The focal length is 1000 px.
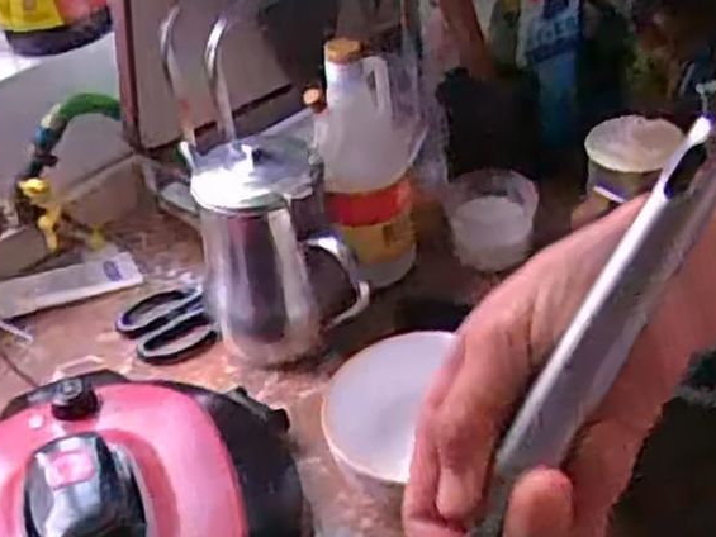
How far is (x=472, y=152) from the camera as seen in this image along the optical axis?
3.265ft

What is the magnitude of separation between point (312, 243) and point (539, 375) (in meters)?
0.44

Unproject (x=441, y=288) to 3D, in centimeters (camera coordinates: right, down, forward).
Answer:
(7.0, 1.6, 83.4)

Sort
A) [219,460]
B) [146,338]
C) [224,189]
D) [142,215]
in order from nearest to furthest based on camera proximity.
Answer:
[219,460]
[224,189]
[146,338]
[142,215]

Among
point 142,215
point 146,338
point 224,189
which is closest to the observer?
point 224,189

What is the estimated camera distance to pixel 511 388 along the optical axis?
0.971 ft

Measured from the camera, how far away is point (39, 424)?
2.270 feet

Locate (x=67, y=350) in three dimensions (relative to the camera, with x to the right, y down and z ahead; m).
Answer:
(-0.244, 0.069, 0.853)

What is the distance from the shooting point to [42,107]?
0.92m

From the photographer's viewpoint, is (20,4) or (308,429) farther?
(20,4)

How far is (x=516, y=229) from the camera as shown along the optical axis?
33.31 inches

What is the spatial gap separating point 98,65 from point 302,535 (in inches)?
18.87

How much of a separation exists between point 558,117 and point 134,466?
1.907 ft

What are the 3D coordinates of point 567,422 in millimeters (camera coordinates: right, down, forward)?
(61, 45, 291)

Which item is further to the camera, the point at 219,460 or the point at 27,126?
the point at 27,126

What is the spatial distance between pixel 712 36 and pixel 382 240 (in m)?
0.38

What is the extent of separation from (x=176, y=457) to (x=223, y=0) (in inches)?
15.09

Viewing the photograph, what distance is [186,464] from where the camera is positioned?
2.151ft

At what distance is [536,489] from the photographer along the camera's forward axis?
0.28 m

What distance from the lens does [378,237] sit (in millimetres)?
827

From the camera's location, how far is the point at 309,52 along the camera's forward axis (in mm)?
992

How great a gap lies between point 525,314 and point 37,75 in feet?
2.35

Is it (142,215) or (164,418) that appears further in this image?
(142,215)
